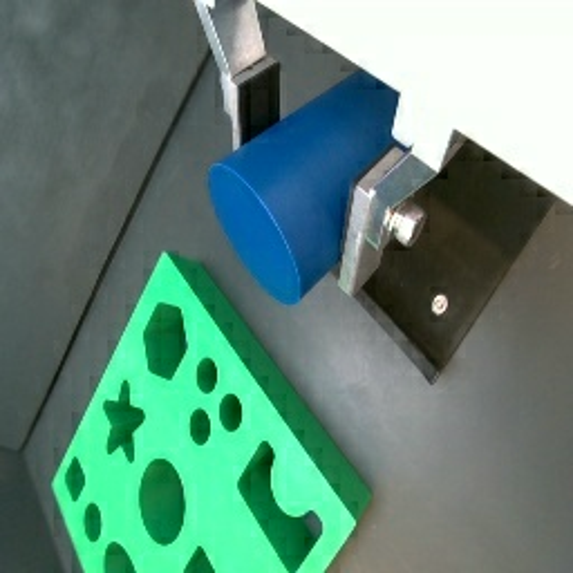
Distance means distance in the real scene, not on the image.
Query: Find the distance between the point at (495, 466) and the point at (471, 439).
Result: Roughly 19 mm
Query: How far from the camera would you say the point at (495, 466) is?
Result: Roughly 234 mm
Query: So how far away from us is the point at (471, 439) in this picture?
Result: Roughly 242 mm
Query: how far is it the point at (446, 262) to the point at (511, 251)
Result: Roughly 40 mm
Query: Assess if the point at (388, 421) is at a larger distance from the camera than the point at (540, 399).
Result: Yes
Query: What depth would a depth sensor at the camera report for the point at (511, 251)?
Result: Roughly 233 mm
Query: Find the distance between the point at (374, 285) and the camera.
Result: Roughly 274 mm
